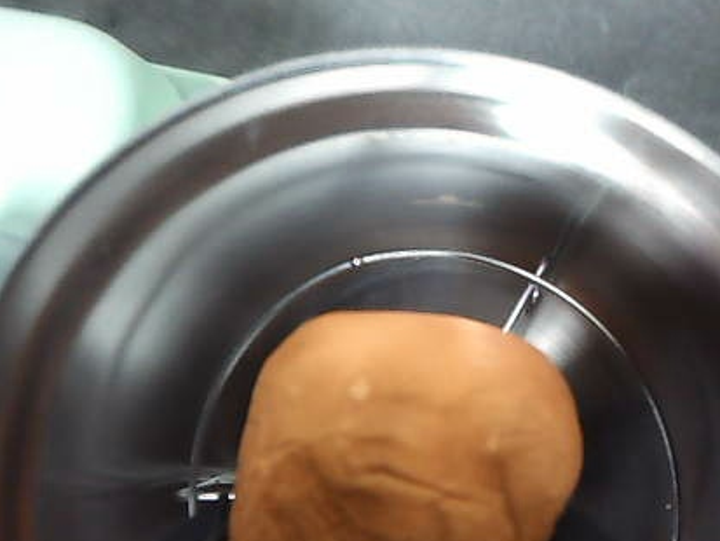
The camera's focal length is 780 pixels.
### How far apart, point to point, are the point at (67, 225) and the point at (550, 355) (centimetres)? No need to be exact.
8 cm

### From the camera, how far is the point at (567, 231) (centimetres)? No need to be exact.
12 cm

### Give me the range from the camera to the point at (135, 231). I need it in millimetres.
131 mm

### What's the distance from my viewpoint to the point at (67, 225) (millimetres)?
129 mm

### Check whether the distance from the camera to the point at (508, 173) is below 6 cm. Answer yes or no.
no

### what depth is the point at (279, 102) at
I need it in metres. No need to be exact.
0.13 m

